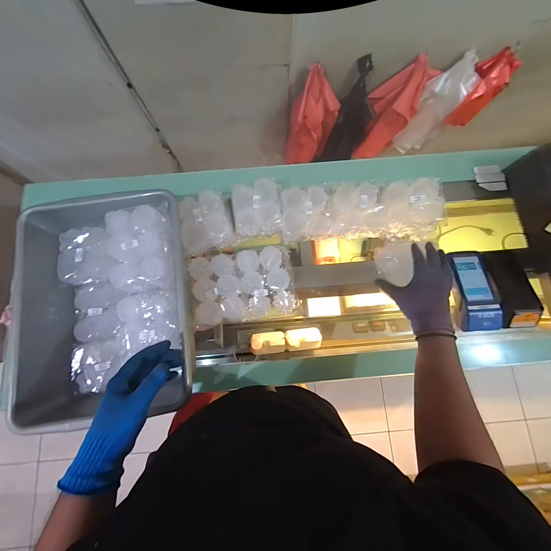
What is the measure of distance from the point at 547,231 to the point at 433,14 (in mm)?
796

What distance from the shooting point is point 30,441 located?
1316mm

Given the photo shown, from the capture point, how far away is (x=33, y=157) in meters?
1.120

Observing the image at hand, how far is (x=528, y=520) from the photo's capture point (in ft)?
0.898

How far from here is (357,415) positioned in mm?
1399

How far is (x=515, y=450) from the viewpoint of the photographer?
54.48 inches

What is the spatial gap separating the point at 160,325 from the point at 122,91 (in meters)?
0.898

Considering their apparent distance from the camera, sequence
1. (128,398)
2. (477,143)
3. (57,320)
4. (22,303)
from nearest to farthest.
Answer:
(128,398) → (22,303) → (57,320) → (477,143)

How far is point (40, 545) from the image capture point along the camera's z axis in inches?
10.79

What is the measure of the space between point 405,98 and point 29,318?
4.448 feet

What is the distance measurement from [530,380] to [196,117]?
2157 mm

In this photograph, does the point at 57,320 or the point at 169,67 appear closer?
the point at 57,320

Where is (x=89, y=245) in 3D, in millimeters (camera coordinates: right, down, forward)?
(-441, -72, 572)

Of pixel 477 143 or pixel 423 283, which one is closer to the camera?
pixel 423 283

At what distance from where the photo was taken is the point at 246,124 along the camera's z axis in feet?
3.424

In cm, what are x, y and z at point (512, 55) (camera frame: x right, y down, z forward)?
(81.9, -76.1, 83.2)

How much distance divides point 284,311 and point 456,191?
2.094 ft

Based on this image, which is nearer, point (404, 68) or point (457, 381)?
point (457, 381)

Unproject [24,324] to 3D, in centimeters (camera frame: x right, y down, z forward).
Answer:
(-50.2, 9.8, 48.2)

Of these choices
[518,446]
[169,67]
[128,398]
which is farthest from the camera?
[518,446]

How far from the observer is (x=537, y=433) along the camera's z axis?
130.0cm

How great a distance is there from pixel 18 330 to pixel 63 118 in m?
0.932

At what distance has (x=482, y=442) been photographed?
369 millimetres
